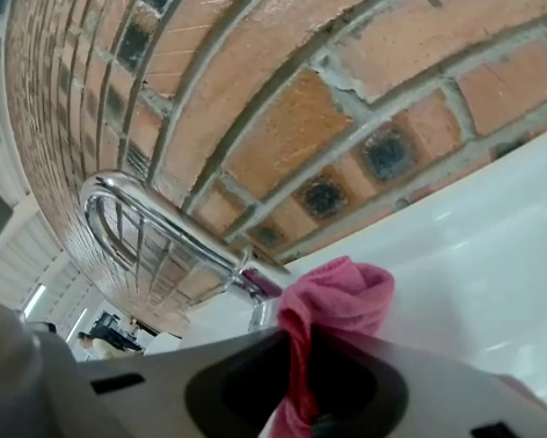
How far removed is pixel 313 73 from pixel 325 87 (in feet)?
0.041

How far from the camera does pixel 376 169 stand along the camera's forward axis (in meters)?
0.121

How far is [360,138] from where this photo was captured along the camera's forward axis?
11.3 cm

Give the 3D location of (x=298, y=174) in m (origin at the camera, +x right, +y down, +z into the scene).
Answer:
(0.021, -0.039, 0.147)

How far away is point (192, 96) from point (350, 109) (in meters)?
0.129

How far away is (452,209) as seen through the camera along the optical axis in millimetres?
97

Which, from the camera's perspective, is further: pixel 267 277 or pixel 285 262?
pixel 285 262

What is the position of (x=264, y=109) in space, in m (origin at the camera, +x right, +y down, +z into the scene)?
(-0.009, -0.084, 0.125)

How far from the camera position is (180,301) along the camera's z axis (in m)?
0.520

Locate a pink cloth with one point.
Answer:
[333,301]

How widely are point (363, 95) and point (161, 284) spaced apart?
2.003ft

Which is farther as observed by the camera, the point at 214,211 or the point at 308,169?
the point at 214,211

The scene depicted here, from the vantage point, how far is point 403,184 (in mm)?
119

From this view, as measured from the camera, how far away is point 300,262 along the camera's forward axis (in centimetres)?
20.4

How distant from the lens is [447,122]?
0.080m

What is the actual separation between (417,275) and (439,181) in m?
0.082

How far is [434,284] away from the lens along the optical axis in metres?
0.097

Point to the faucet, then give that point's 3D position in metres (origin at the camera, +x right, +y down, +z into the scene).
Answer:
(165, 232), at (-0.082, 0.009, 0.124)

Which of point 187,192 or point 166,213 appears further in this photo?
point 187,192
